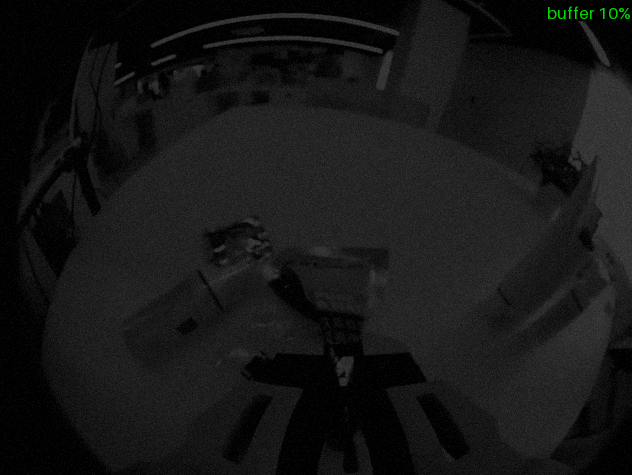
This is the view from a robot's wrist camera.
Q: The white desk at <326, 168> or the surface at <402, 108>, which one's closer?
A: white desk at <326, 168>
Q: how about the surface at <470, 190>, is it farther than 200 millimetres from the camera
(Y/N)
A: Y.
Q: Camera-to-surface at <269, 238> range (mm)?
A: 199
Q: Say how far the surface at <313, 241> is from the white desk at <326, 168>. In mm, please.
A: 171
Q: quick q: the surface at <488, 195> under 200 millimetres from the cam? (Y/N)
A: N.
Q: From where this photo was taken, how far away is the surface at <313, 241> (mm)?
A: 206
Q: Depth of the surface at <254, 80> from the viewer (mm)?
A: 2294
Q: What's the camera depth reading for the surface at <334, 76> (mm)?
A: 2838
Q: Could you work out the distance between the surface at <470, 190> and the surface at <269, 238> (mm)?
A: 446
